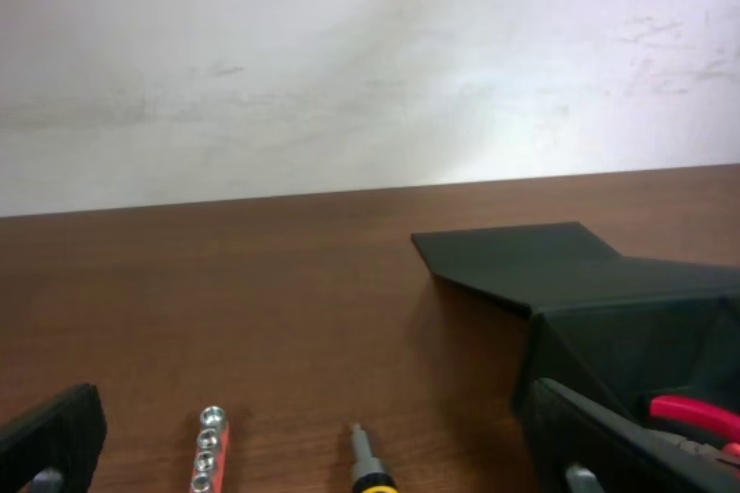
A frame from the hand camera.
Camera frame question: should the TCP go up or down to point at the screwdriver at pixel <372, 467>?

down

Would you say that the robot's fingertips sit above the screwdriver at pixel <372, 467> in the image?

yes

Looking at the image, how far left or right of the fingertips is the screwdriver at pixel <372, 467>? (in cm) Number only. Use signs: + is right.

+3.1

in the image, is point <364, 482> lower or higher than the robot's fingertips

lower

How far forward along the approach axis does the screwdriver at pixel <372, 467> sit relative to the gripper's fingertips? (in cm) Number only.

9.4

